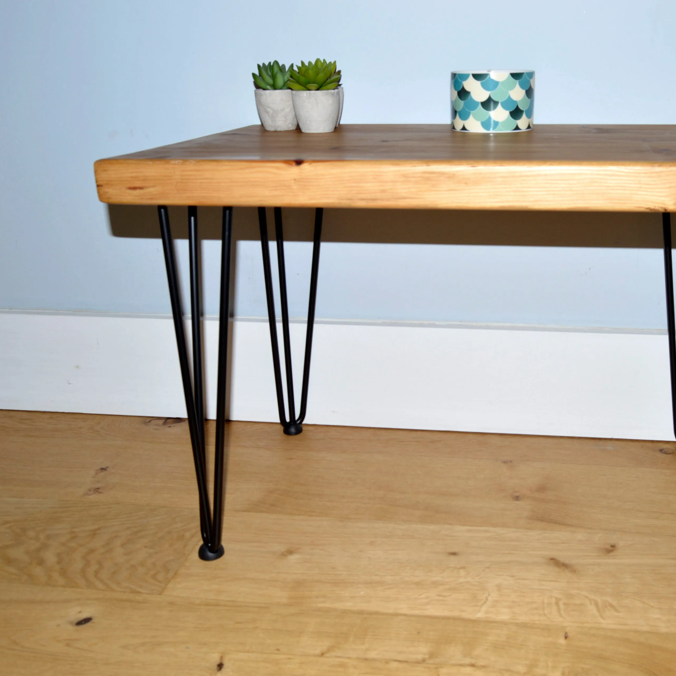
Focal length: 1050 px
1. If you stretched a string from the patterned candle jar seen at (492, 100) straight to the light wood plank seen at (490, 173), how long would it be?
0.9 feet
2. Tell me: the patterned candle jar seen at (492, 100) or the light wood plank seen at (490, 173), which is nearer the camera?
The light wood plank
3. What's the z-distance of the surface at (340, 512) from the camera?
4.2 feet
4. Say which is more distant from the camera: the surface at (334, 541) or the surface at (165, 167).
The surface at (334, 541)
5. I want to know how far the surface at (591, 282) is from the camera.
4.7 feet
